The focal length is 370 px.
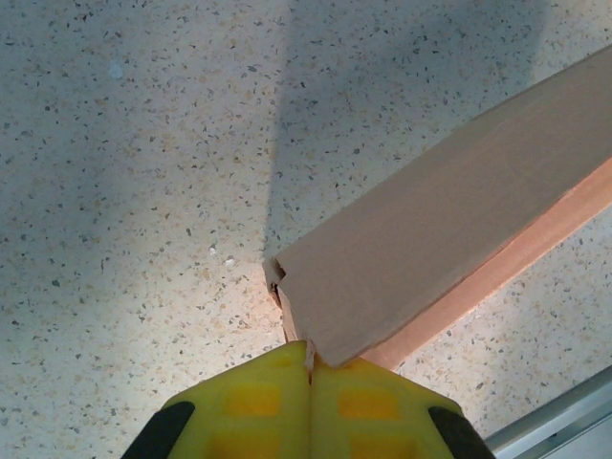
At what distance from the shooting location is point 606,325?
0.232m

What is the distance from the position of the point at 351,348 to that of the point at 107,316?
6.41 inches

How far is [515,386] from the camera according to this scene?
0.735 feet

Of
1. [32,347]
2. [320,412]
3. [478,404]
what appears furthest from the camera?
[478,404]

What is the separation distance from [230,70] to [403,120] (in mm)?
102

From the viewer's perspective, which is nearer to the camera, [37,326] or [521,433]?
[37,326]

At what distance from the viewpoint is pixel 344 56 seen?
214mm

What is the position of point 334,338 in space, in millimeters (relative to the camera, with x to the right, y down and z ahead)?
(6, 25, 85)

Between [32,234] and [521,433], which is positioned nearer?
[32,234]

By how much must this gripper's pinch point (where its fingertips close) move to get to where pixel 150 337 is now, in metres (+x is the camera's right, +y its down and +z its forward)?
(-0.085, 0.024, 0.106)

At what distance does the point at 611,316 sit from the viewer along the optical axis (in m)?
0.232

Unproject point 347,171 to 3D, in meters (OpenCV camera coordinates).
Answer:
(0.024, -0.033, 0.213)

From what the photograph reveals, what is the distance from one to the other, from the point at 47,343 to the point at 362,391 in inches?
7.59

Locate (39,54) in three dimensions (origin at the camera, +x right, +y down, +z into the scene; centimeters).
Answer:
(-14.0, -9.2, 19.3)

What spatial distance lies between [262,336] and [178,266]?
0.060m

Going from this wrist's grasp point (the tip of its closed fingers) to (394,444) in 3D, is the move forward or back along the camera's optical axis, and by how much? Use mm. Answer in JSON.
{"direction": "back", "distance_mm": 35}

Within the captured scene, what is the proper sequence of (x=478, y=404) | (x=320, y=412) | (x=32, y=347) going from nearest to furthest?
(x=320, y=412), (x=32, y=347), (x=478, y=404)

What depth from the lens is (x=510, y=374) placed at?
0.734 ft

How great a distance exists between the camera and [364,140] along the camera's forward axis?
21.5 cm

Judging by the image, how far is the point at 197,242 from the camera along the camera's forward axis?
202 mm

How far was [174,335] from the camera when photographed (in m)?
0.200

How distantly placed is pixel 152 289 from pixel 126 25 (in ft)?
0.470

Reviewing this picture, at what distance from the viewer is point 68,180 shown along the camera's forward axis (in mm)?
195

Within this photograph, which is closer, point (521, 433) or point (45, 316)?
point (45, 316)

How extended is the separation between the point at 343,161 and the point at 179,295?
117 millimetres

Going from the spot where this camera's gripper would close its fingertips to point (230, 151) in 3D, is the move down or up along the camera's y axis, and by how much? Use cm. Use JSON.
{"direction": "up", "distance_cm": 7.7}

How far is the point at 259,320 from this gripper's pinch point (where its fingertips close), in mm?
117
